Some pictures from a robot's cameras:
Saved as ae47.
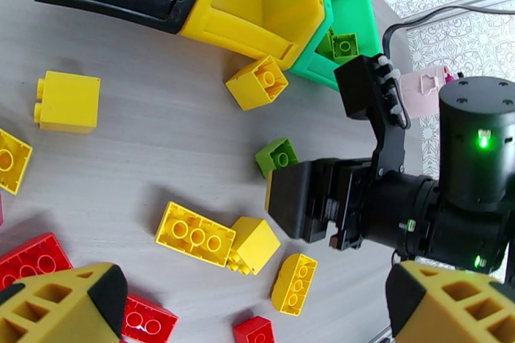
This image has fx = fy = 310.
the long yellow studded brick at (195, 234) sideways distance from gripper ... left 4.1 cm
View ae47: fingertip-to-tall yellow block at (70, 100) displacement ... left 10.9 cm, up 3.3 cm, forward 9.8 cm
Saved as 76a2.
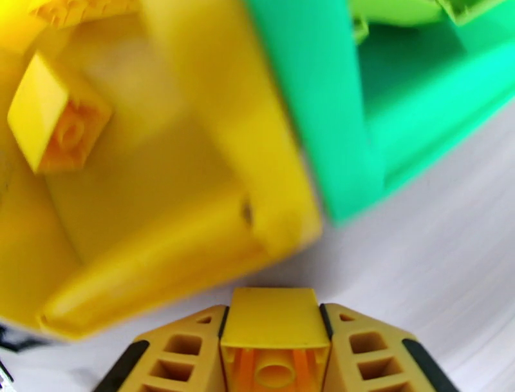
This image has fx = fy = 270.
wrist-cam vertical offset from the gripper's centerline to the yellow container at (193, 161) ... up 5.1 cm
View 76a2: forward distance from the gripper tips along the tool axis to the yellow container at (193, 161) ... 3.0 cm
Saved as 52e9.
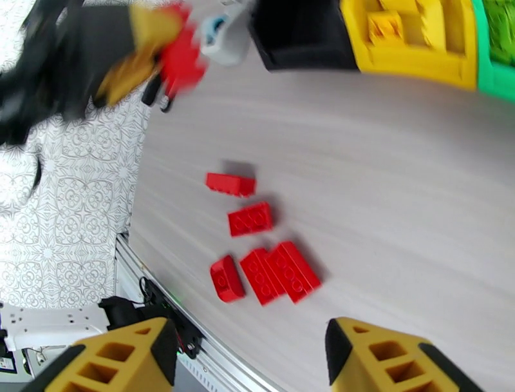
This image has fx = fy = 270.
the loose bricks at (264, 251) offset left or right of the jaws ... right 0.7 cm
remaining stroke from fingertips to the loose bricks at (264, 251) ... 19.6 cm
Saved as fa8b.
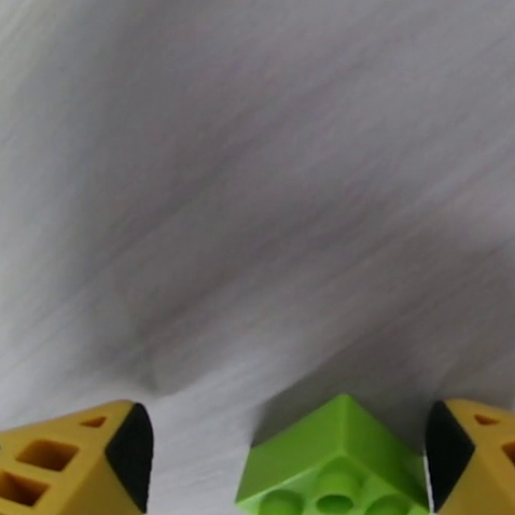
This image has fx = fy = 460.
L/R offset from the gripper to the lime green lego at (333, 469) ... right 0.4 cm
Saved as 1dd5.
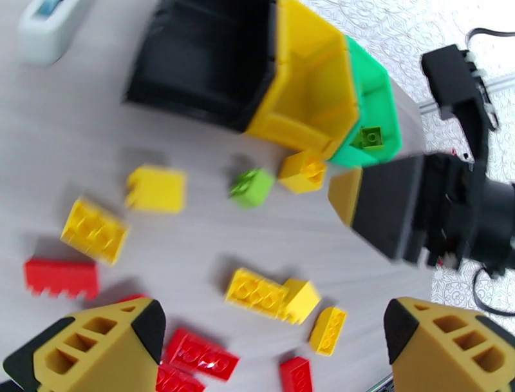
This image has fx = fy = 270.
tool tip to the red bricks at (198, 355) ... 16.3 cm
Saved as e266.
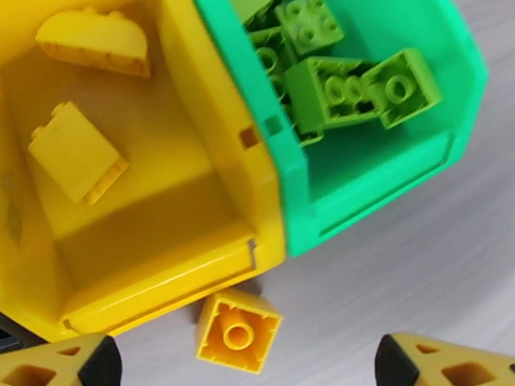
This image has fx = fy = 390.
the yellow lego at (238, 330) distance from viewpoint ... 17.0 cm
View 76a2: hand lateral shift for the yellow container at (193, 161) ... left 2.8 cm
